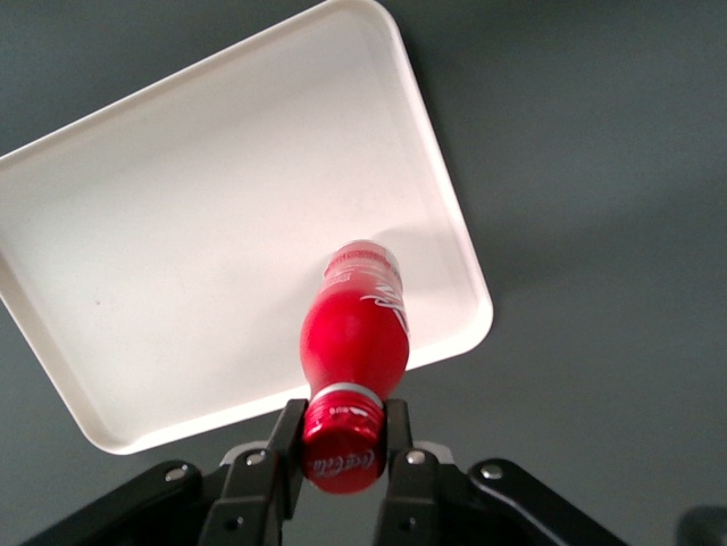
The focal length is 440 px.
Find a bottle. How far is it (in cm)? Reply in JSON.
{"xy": [354, 337], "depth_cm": 16.6}
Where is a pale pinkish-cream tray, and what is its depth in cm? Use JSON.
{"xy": [170, 228], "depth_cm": 32.6}
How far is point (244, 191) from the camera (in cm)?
31.5
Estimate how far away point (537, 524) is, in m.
0.08
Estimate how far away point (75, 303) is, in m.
0.35
